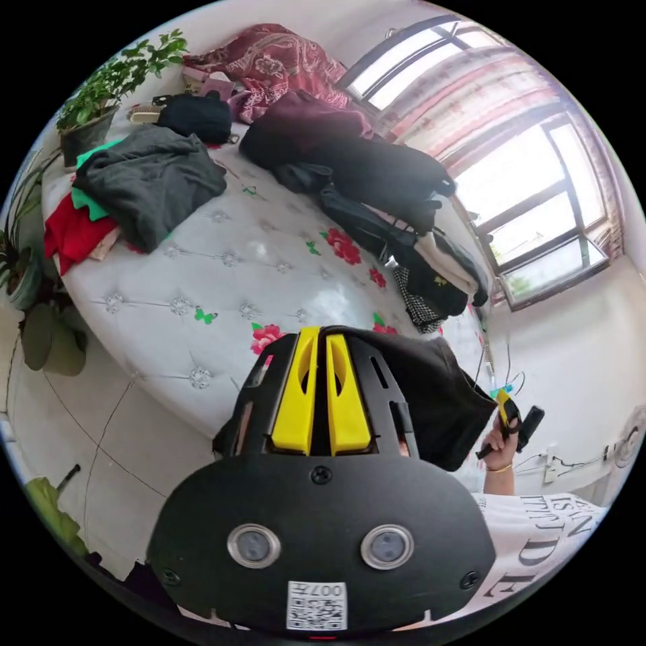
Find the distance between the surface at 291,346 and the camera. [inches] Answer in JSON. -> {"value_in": 4.1}
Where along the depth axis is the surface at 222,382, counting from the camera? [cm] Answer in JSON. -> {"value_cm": 24.2}
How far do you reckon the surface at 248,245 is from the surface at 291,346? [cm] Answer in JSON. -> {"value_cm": 33.1}
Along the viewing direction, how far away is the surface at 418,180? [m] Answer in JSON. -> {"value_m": 0.355}
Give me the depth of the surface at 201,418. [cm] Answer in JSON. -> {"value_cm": 21.1}
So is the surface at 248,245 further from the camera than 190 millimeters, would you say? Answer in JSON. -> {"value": true}
